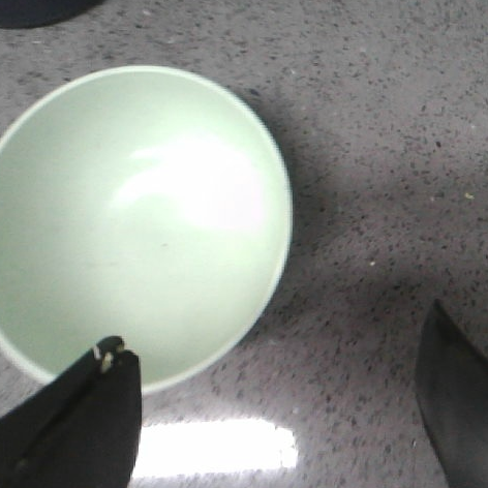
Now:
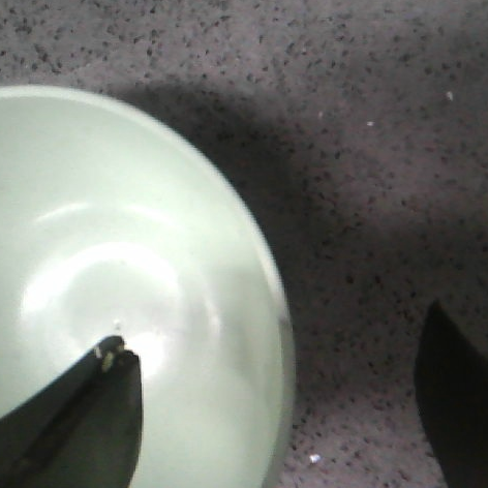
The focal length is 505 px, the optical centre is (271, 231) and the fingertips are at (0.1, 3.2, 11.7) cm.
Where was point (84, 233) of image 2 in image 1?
[150, 170]
